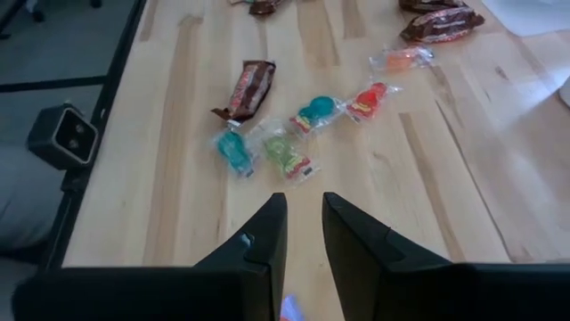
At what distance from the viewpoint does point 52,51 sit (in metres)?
1.924

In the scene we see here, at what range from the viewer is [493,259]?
223mm

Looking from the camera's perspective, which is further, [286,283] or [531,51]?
[531,51]

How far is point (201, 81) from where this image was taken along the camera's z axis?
349 millimetres

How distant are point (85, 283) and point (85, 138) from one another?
0.306 m

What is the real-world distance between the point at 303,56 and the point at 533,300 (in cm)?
35.5

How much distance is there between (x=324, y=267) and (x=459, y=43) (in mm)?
317

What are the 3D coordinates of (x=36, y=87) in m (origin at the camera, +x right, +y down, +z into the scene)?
(-1.504, -0.431, 1.739)

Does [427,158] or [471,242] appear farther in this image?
[427,158]

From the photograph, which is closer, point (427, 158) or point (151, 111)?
point (427, 158)

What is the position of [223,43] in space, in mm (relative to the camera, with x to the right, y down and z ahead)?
(-82, -154, 385)

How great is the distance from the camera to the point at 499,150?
27.2 centimetres

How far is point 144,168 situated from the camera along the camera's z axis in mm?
289

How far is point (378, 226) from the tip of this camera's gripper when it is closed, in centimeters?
3.5

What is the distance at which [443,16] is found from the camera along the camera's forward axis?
1.111ft

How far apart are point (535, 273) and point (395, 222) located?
0.221m

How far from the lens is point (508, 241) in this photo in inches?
9.01

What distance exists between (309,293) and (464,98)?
25.6 centimetres

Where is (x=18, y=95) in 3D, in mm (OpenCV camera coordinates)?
(-1587, -376, 1713)

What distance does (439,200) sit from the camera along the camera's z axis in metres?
0.251

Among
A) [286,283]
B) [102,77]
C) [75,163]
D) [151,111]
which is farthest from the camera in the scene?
[102,77]

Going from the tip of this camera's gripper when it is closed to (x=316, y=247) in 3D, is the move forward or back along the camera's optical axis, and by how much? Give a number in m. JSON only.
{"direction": "forward", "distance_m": 0.128}

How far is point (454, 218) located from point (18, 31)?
2921 millimetres

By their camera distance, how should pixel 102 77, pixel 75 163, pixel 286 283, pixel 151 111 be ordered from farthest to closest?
1. pixel 102 77
2. pixel 151 111
3. pixel 75 163
4. pixel 286 283

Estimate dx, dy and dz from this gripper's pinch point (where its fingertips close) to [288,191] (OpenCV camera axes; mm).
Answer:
(-7, 11, 157)

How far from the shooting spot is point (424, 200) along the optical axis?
0.827 feet

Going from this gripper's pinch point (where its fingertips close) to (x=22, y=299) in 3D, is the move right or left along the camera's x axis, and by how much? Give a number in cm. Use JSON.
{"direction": "left", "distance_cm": 4.1}
